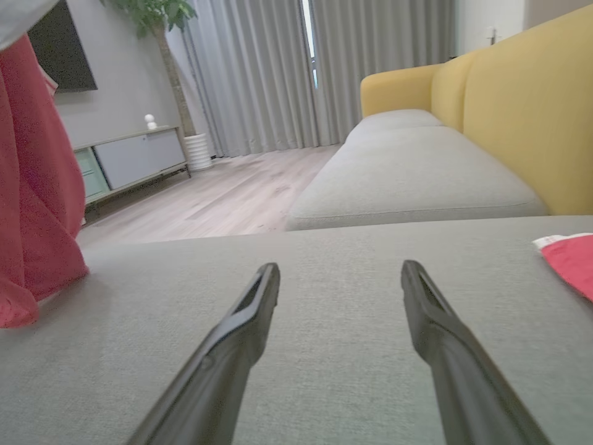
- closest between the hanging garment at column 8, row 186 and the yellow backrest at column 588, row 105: hanging garment
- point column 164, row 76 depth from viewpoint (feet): 11.4
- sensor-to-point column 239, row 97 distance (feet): 12.7
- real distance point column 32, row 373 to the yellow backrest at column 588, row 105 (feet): 2.7
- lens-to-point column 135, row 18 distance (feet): 10.1
